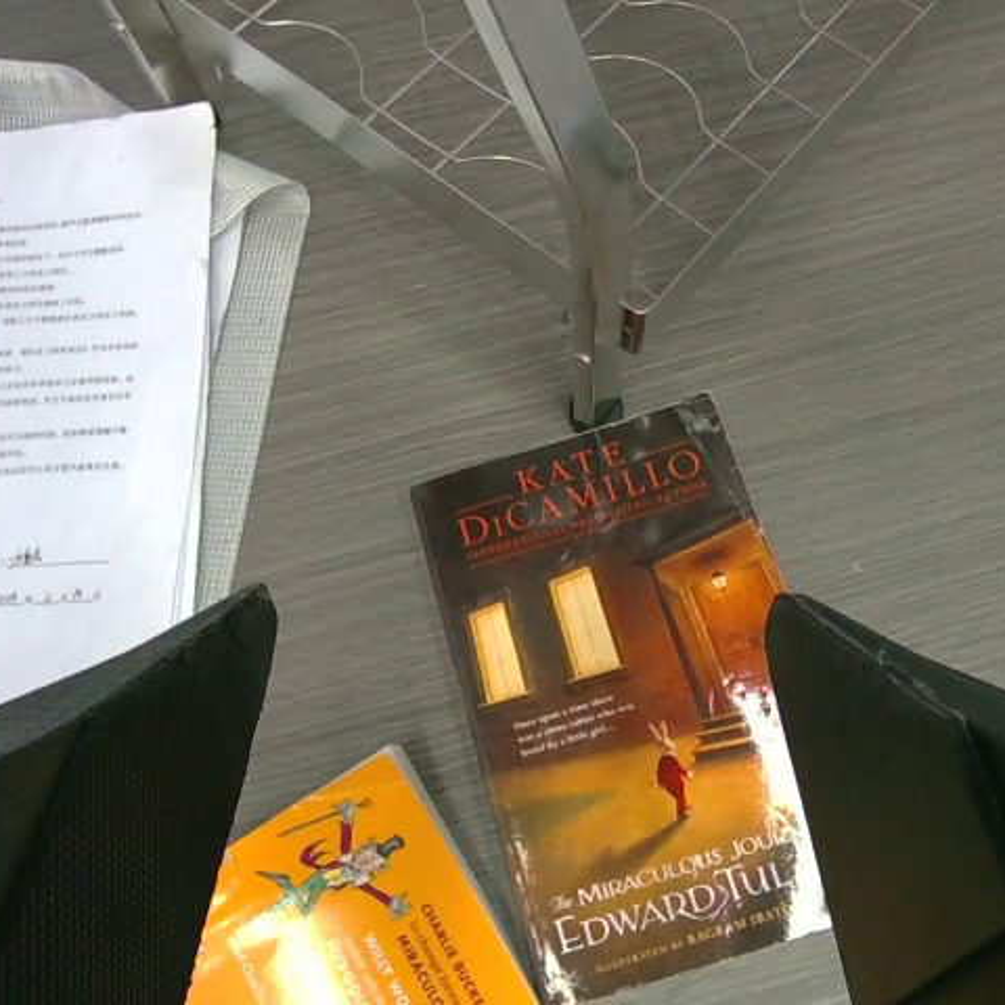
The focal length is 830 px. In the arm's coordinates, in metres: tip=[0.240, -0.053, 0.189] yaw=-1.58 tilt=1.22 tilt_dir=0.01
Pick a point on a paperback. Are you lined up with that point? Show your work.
Paperback: at (608, 671)
Where the gripper would land, going straight down: (554, 703)
Error right in the image ~ 0.020 m
Error up in the image ~ 0.012 m
Image right, in the arm's axes = (cos(yaw), sin(yaw)) = (cos(-1.58), sin(-1.58)) = (-0.009, -1.000)
Image up, in the arm's axes = (-sin(yaw), cos(yaw)) = (1.000, -0.009)
Move = error right * image right + error up * image up = 0.020 * (-0.009, -1.000) + 0.012 * (1.000, -0.009) = (0.012, -0.020) m
Target = tip + move = (0.240, -0.053) + (0.012, -0.020) = (0.252, -0.073) m
Distance to move = sqrt(0.012**2 + (-0.020)**2) = 0.023 m
Lined up (within 0.02 m)? 0.023 >= 0.02, so no
